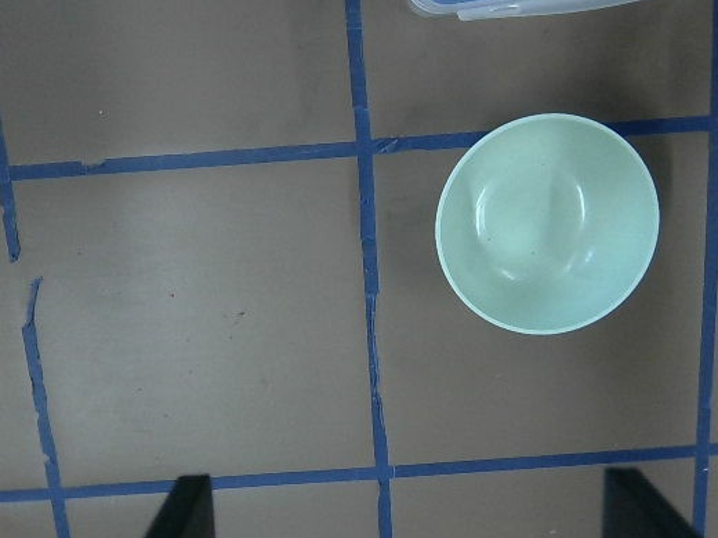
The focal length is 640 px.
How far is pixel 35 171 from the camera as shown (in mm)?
434

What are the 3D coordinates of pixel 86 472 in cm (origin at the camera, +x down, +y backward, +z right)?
(15.3, -48.5, -20.5)

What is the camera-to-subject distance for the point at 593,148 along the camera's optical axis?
1.313ft

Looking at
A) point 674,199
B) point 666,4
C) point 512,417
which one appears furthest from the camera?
point 512,417

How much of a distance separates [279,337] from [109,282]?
12.5cm

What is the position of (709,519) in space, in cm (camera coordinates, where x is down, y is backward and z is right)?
(19.3, -49.8, 26.9)

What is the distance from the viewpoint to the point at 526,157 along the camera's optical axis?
0.430m

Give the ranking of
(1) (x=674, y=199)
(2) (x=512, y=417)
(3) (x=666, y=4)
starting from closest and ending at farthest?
1. (3) (x=666, y=4)
2. (1) (x=674, y=199)
3. (2) (x=512, y=417)

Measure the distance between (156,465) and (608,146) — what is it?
1.272 feet

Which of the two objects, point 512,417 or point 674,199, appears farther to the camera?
point 512,417

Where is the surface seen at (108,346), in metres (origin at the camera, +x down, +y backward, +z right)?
(0.056, -0.463, -0.180)

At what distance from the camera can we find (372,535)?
1.636ft

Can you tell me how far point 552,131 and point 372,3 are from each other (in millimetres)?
143

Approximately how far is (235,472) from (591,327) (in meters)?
0.284

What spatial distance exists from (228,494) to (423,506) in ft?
0.486

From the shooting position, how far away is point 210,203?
44.1 cm

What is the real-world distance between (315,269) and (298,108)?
11.1 cm

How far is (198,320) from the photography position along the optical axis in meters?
0.460

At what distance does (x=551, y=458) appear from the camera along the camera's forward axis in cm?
48.5

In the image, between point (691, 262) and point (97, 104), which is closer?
point (97, 104)

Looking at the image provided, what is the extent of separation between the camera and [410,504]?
0.493 m

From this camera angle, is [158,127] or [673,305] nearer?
[158,127]

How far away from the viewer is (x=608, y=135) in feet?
1.249
